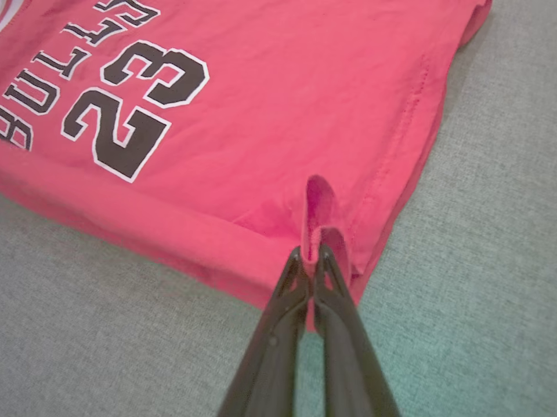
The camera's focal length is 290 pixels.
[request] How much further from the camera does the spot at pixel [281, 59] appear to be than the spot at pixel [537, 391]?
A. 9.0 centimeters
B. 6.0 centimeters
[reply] A
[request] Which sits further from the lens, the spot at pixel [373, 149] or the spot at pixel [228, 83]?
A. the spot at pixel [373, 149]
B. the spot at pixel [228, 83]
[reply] B
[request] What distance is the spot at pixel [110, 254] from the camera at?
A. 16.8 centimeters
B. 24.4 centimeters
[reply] A
